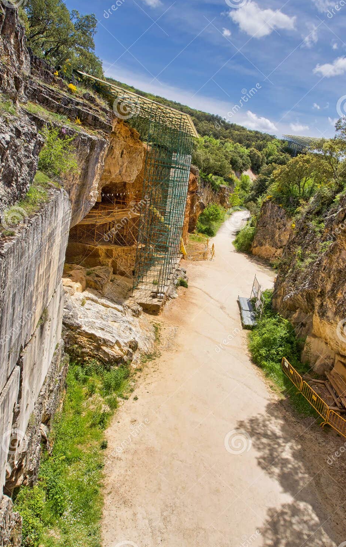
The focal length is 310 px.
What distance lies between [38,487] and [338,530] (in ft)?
20.3

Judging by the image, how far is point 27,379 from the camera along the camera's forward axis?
5.27m

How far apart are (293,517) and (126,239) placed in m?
14.8

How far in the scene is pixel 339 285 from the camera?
9.81 metres

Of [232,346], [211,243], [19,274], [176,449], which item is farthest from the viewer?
[211,243]

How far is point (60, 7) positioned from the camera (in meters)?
17.2

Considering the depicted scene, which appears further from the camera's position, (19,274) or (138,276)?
(138,276)

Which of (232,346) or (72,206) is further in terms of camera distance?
(232,346)

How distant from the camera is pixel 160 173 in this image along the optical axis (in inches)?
695

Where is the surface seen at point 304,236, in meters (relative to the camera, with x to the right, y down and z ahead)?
(6.33, -1.78, 15.02)

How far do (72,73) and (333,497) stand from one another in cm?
1608

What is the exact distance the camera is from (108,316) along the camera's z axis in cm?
1169

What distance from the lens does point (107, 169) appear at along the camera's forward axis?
14034 mm

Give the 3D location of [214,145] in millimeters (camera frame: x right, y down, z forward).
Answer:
(6408, -19682, 48884)

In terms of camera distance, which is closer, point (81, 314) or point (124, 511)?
point (124, 511)

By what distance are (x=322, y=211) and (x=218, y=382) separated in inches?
367

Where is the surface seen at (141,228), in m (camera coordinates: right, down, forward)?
(-1.72, -2.46, 17.30)

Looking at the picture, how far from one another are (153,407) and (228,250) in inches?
891

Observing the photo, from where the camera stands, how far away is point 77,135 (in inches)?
335

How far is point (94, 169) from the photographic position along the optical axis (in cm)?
1065

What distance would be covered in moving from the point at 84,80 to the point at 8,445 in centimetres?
1355

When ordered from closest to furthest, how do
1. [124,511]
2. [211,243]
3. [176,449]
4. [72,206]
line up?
[124,511] → [176,449] → [72,206] → [211,243]

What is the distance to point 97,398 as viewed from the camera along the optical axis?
29.9ft
